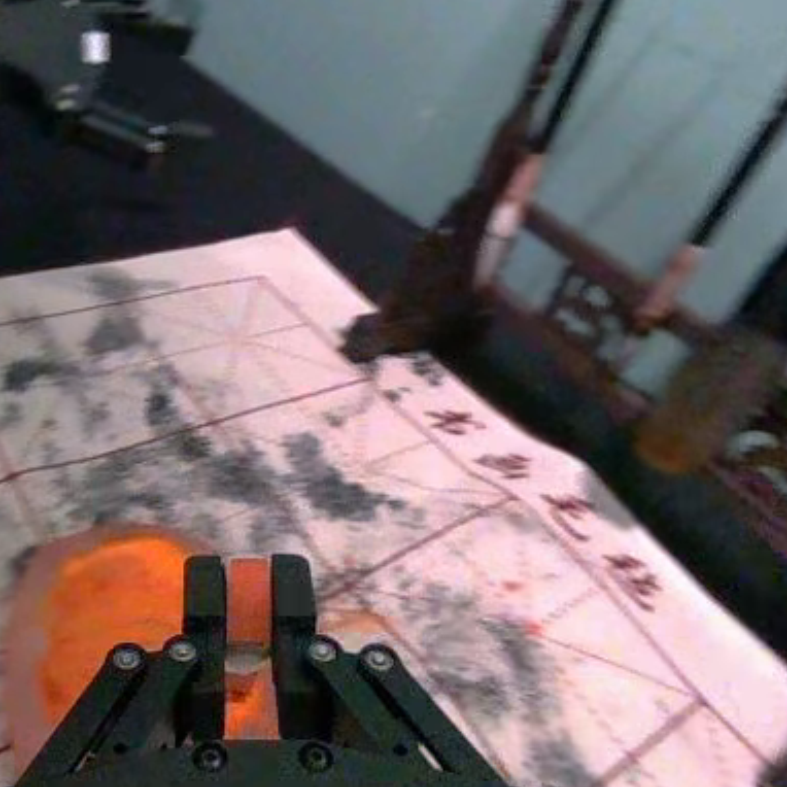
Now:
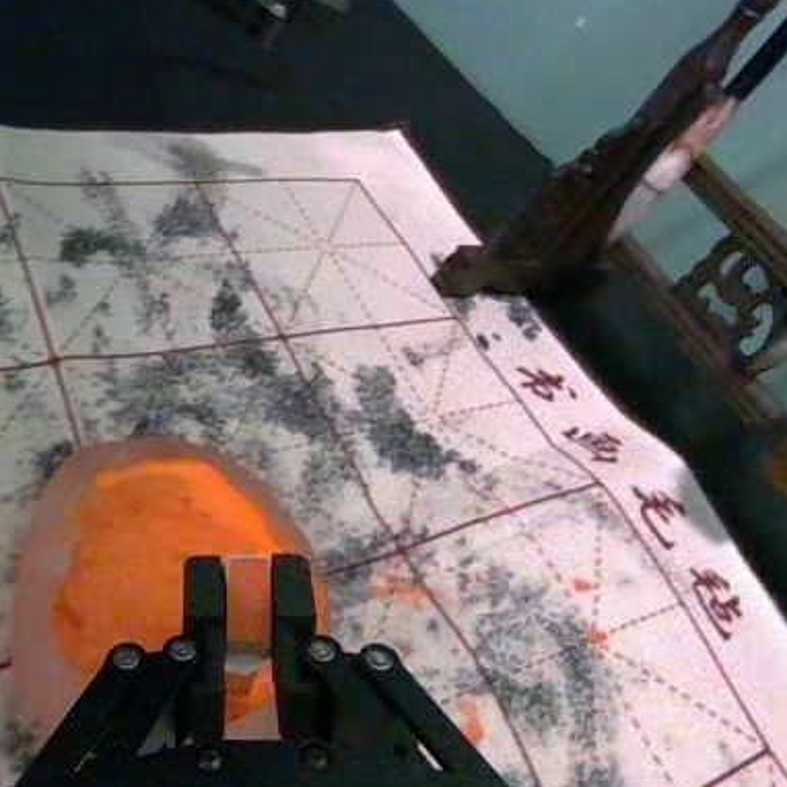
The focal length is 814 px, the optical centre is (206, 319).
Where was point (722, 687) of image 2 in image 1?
[651, 652]
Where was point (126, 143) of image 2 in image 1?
[48, 280]
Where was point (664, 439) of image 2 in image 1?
[567, 451]
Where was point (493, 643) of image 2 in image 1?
[440, 650]
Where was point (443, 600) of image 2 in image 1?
[390, 621]
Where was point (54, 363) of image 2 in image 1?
[12, 479]
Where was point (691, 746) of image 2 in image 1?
[632, 708]
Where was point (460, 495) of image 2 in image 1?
[393, 530]
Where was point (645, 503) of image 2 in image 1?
[557, 506]
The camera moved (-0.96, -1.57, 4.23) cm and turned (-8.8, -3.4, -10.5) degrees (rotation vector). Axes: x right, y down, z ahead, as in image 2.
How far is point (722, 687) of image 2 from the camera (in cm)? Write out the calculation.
Match in image 1: (651, 652)
Lens distortion: small
With the camera's turn undone = (651, 652) rotated by (8.8, 3.4, 10.5) degrees = (632, 599)
Parallax in x = 632 − 722 = -90 px
Pixels from centre = 632 − 206 = 426 px
Depth = (focal length × move right − pixels from centre × move ahead) ÷ parallax = (814 × (-0.96) − 426 × 4.23) ÷ (-90) = (-781.44 − 1801.98) ÷ (-90) = -2583.42 ÷ (-90) = 28.7 cm
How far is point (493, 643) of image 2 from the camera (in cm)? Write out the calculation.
Match in image 1: (440, 650)
Lens distortion: small
With the camera's turn undone = (440, 650) rotated by (8.8, 3.4, 10.5) degrees = (428, 556)
Parallax in y = 556 − 643 = -87 px
Pixels from centre = 556 − 319 = 237 px
Depth = (focal length × move down − pixels from centre × move ahead) ÷ parallax = (814 × (-1.57) − 237 × 4.23) ÷ (-87) = (-1277.98 − 1002.51) ÷ (-87) = -2280.49 ÷ (-87) = 26.2 cm
